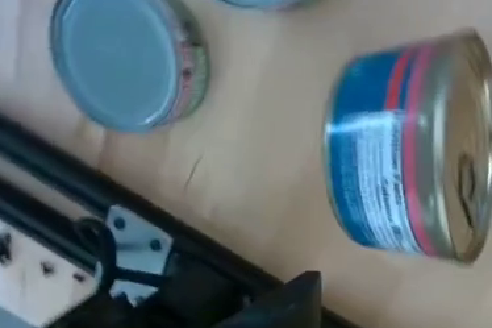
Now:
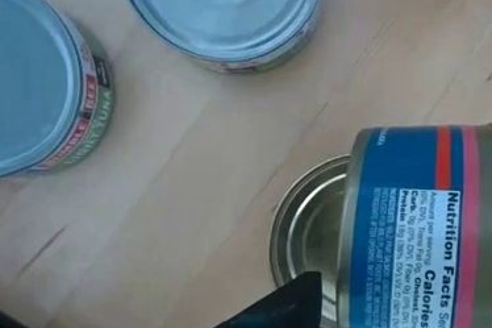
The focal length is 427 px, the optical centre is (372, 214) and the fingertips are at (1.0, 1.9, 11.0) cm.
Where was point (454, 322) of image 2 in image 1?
[409, 215]
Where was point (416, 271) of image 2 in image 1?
[374, 179]
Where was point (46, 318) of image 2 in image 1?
[207, 223]
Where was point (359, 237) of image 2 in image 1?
[334, 156]
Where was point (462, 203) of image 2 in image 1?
[404, 120]
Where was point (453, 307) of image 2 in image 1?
[405, 204]
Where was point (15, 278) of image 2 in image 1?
[182, 196]
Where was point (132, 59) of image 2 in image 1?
[211, 17]
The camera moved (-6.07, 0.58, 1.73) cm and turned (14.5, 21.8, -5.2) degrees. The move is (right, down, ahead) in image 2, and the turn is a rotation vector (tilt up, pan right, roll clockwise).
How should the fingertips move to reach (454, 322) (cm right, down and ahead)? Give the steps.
Same point in image 1: (409, 215)
Lens distortion: small
Without the rotation = (409, 215) rotated by (-14.5, -21.8, 5.2) degrees = (235, 325)
Disparity in x = 235 - 454 = -219 px
Pixels from centre = 235 - 372 = -137 px
Depth = (focal length * move right - pixels from centre * move ahead) / disparity = (427 * (-6.07) - (-137) * 1.73) / (-219) = (-2591.89 - (-237.01)) / (-219) = -2354.88 / (-219) = 10.8 cm
Right of the camera = (x - centre x) * depth / focal length = (454 - 372) * 10.8 / 427 = 2.1 cm
Down from the camera = (y - centre y) * depth / focal length = (322 - 214) * 10.8 / 427 = 2.7 cm
Offset = (right, down, depth) - fingertips = (2.1, 2.7, 10.8) - (1.0, 1.9, 11.0) = (1.1, 0.8, -0.2) cm
Is that point where the fingertips would close? yes
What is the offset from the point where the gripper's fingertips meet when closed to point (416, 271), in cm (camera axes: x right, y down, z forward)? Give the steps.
Same point in image 1: (374, 179)
Lens distortion: small
Without the rotation = (374, 179) rotated by (-14.5, -21.8, 5.2) degrees = (200, 283)
Disparity in x = 200 - 416 = -216 px
Pixels from centre = 200 - 372 = -172 px
Depth = (focal length * move right - pixels from centre * move ahead) / disparity = (427 * (-6.07) - (-172) * 1.73) / (-216) = (-2591.89 - (-297.56)) / (-216) = -2294.33 / (-216) = 10.6 cm
Right of the camera = (x - centre x) * depth / focal length = (416 - 372) * 10.6 / 427 = 1.1 cm
Down from the camera = (y - centre y) * depth / focal length = (271 - 214) * 10.6 / 427 = 1.4 cm
Offset = (right, down, depth) - fingertips = (1.1, 1.4, 10.6) - (1.0, 1.9, 11.0) = (0.1, -0.5, -0.4) cm
Is that point where the fingertips would close? yes
